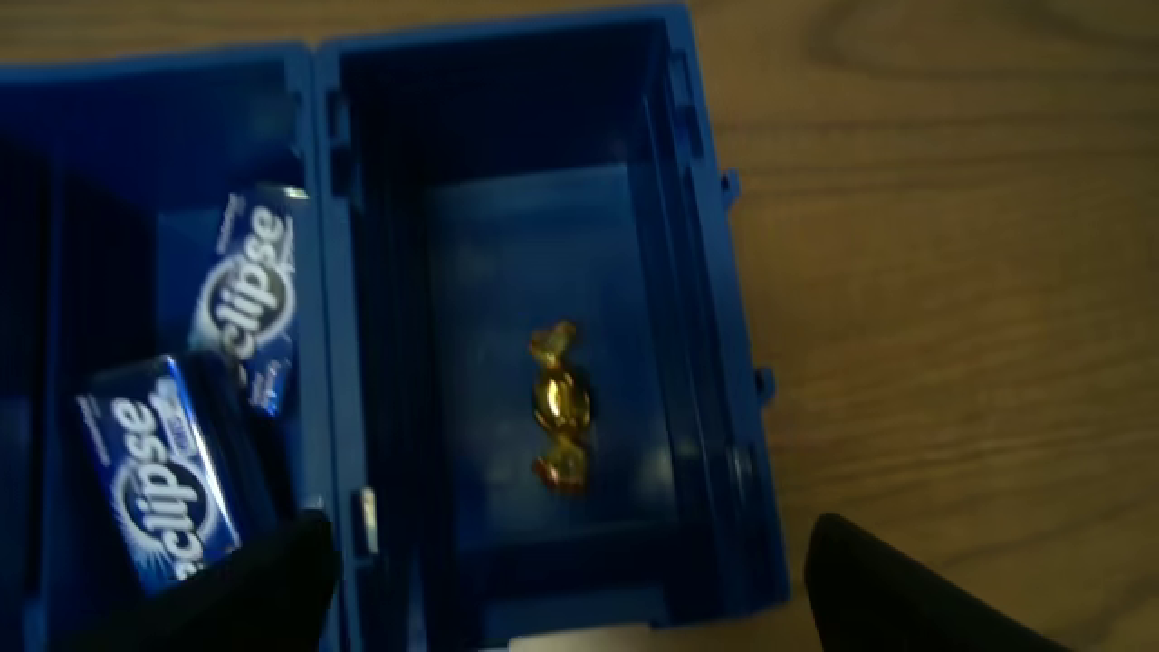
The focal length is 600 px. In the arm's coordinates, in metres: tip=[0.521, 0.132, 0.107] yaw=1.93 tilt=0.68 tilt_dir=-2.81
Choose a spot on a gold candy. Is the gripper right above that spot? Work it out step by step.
Gold candy: at (562, 397)
Spot straight below the gripper: (570, 478)
Error right in the image ≈ -0.004 m
Error up in the image ≈ 0.027 m
Image right, in the arm's axes = (cos(yaw), sin(yaw)) = (cos(1.93), sin(1.93)) = (-0.352, 0.936)
Image up, in the arm's axes = (-sin(yaw), cos(yaw)) = (-0.936, -0.352)
Move = error right × image right + error up × image up = -0.004 × (-0.352, 0.936) + 0.027 × (-0.936, -0.352) = (-0.024, -0.013) m
Target = tip + move = (0.521, 0.132) + (-0.024, -0.013) = (0.497, 0.119) m
Distance to move = √((-0.024)² + (-0.013)²) = 0.027 m
Lined up (within 0.02 m)? 0.027 ≥ 0.02, so no
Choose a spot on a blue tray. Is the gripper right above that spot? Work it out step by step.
Blue tray: at (493, 145)
Spot straight below the gripper: (570, 478)
Error right in the image ≈ -0.030 m
Error up in the image ≈ 0.113 m
Image right, in the arm's axes = (cos(yaw), sin(yaw)) = (cos(1.93), sin(1.93)) = (-0.352, 0.936)
Image up, in the arm's axes = (-sin(yaw), cos(yaw)) = (-0.936, -0.352)
Move = error right × image right + error up × image up = -0.030 × (-0.352, 0.936) + 0.113 × (-0.936, -0.352) = (-0.095, -0.068) m
Target = tip + move = (0.521, 0.132) + (-0.095, -0.068) = (0.426, 0.064) m
Distance to move = √((-0.095)² + (-0.068)²) = 0.117 m
Lined up (within 0.02 m)? 0.117 ≥ 0.02, so no
